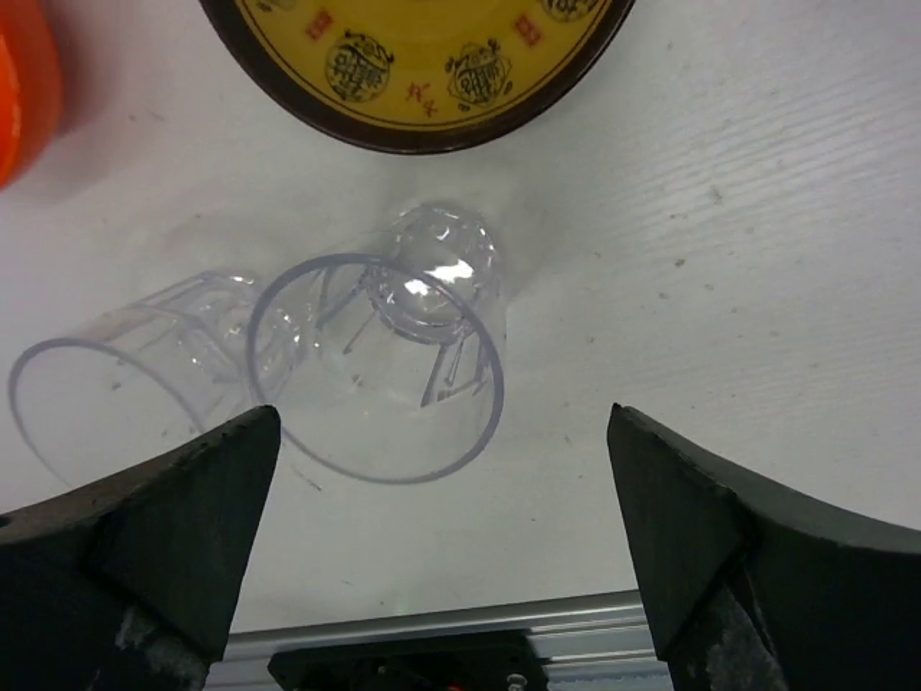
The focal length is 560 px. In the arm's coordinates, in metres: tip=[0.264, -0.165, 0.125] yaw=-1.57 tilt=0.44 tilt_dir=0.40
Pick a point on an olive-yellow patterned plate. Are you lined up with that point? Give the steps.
Olive-yellow patterned plate: pixel (389, 75)
Spot straight below the gripper: (493, 296)
Offset right in the image ≈ -0.036 m
Offset up in the image ≈ 0.088 m
Image right, in the arm's axes = (cos(yaw), sin(yaw)) = (cos(-1.57), sin(-1.57)) = (0.001, -1.000)
Image up, in the arm's axes = (-sin(yaw), cos(yaw)) = (1.000, 0.001)
Move = offset right × image right + offset up × image up = -0.036 × (0.001, -1.000) + 0.088 × (1.000, 0.001) = (0.088, 0.036) m
Target = tip + move = (0.264, -0.165) + (0.088, 0.036) = (0.352, -0.129) m
Length of the move = √(0.088² + 0.036²) = 0.095 m
Lined up (within 0.02 m)? 0.095 ≥ 0.02, so no
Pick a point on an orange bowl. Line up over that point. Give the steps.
Orange bowl: pixel (30, 71)
Spot straight below the gripper: (493, 296)
Offset right in the image ≈ -0.157 m
Offset up in the image ≈ 0.088 m
Image right, in the arm's axes = (cos(yaw), sin(yaw)) = (cos(-1.57), sin(-1.57)) = (0.001, -1.000)
Image up, in the arm's axes = (-sin(yaw), cos(yaw)) = (1.000, 0.001)
Move = offset right × image right + offset up × image up = -0.157 × (0.001, -1.000) + 0.088 × (1.000, 0.001) = (0.088, 0.157) m
Target = tip + move = (0.264, -0.165) + (0.088, 0.157) = (0.352, -0.008) m
Length of the move = √(0.088² + 0.157²) = 0.180 m
Lined up before moving (within 0.02 m)? 0.180 ≥ 0.02, so no
